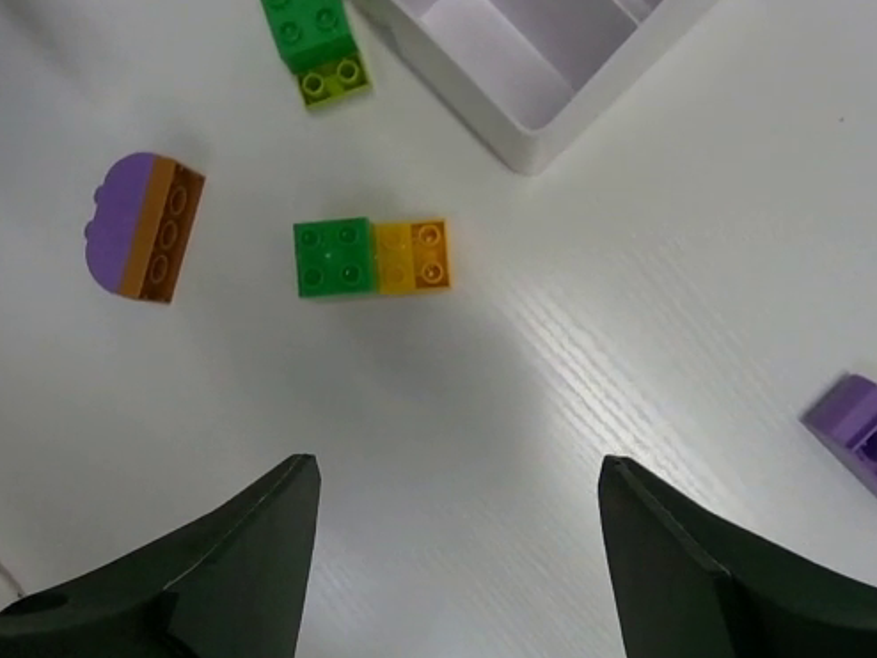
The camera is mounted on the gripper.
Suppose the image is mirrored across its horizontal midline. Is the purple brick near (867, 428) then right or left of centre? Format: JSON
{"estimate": "right"}

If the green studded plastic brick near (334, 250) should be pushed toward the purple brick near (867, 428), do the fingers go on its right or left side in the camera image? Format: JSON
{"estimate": "left"}

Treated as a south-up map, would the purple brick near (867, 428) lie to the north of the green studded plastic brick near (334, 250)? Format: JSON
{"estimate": "yes"}

